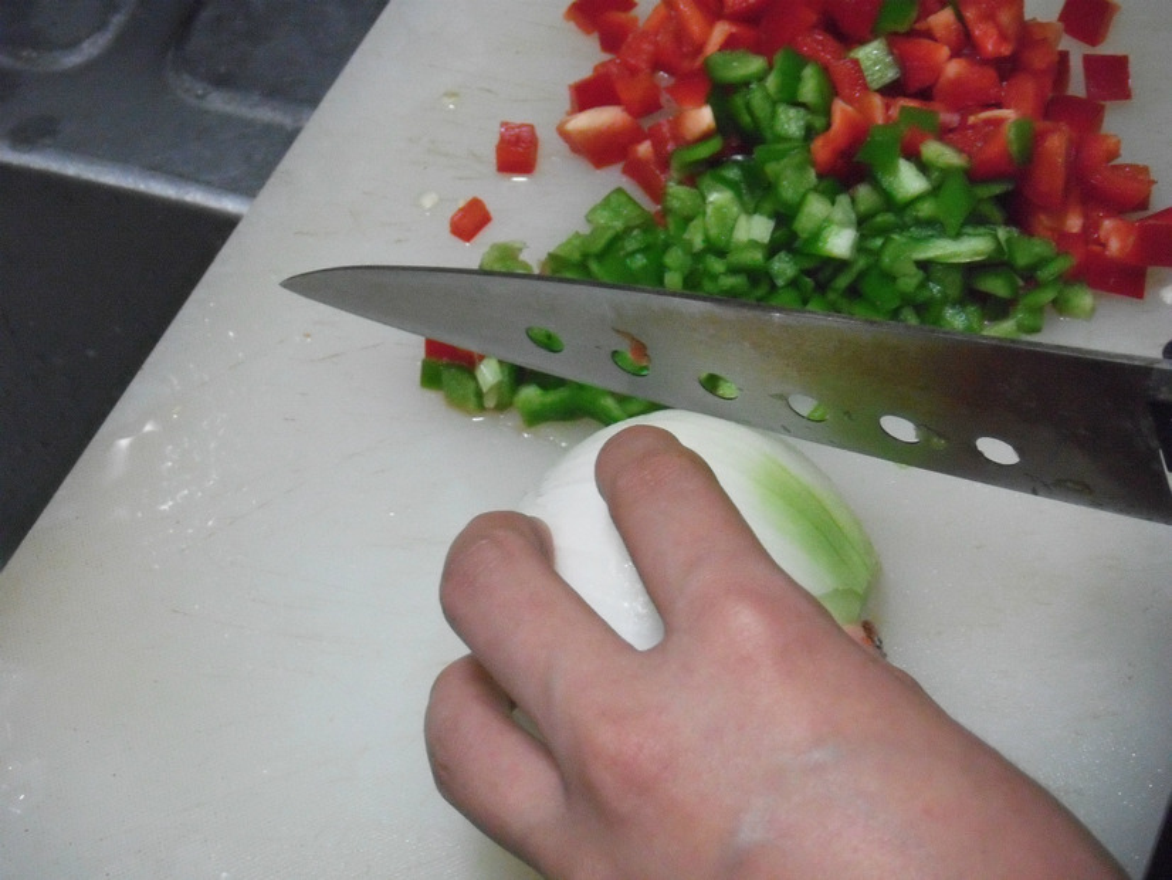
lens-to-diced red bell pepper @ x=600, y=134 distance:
39.6cm
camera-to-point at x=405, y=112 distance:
42.0cm
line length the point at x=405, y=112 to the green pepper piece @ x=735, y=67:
9.2cm
